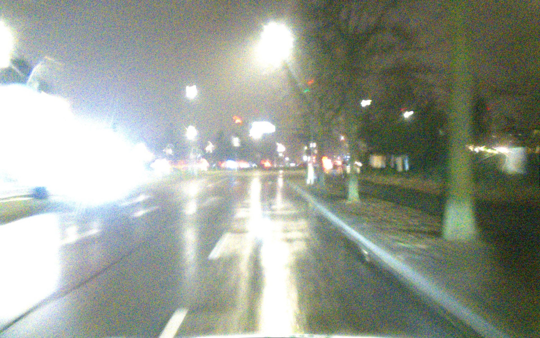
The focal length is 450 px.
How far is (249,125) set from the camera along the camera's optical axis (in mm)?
53758

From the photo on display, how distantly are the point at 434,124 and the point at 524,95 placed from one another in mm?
12011

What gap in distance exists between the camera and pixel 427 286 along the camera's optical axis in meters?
5.91

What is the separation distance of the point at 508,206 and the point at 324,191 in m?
12.4

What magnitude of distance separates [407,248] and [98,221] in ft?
28.6

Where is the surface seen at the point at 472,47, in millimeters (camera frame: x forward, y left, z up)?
(8112, -3547, 2018)

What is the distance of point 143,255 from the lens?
315 inches

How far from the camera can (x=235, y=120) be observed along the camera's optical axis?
53.7m

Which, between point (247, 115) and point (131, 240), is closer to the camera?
point (131, 240)

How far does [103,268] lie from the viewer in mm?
7028

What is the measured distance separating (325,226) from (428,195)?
33.5 feet

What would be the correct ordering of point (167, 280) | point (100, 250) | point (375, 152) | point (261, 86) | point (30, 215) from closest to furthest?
point (167, 280)
point (100, 250)
point (30, 215)
point (375, 152)
point (261, 86)

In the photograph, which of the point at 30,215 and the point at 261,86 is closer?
the point at 30,215

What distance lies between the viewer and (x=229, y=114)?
53742mm

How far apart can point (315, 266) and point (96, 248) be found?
4.29m

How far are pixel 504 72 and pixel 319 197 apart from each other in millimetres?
9757

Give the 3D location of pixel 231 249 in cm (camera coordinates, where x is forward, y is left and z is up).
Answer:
(909, 85, -159)

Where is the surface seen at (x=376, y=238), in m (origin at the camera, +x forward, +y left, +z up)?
(9.45, -2.13, -1.42)

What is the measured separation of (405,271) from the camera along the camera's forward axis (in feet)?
22.0

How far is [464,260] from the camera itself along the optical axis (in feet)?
22.8

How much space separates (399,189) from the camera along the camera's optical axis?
25.6m

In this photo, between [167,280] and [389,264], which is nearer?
[167,280]

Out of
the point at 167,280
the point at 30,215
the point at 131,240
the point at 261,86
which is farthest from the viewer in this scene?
the point at 261,86
